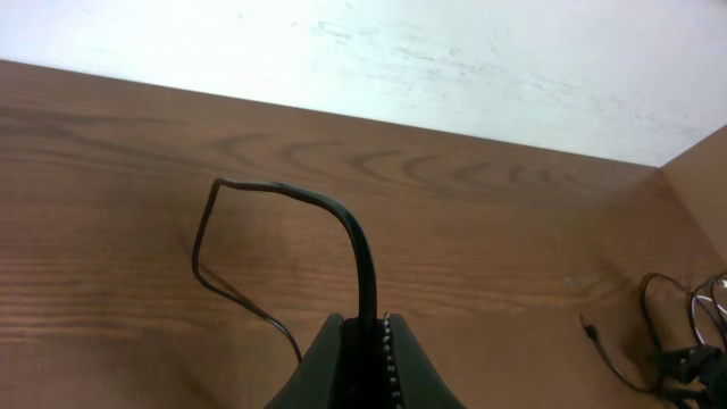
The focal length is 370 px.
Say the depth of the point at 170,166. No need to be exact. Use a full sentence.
The point at 170,166 is at a depth of 47cm.
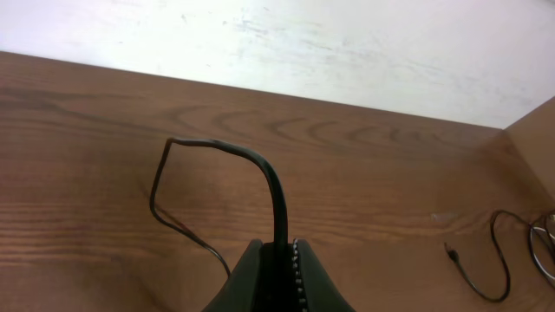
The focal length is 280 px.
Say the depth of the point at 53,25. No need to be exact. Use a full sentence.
The point at 53,25 is at a depth of 45cm.
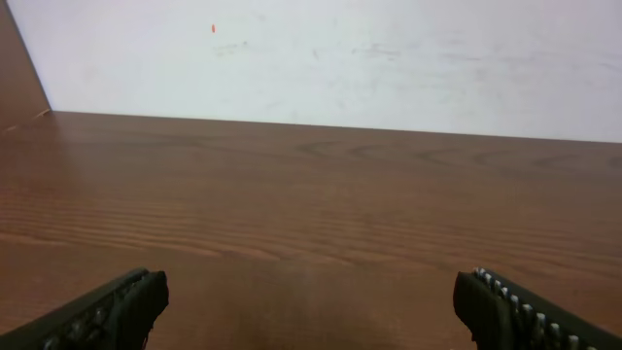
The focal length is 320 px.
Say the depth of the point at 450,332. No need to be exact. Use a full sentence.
The point at 450,332 is at a depth of 26cm.
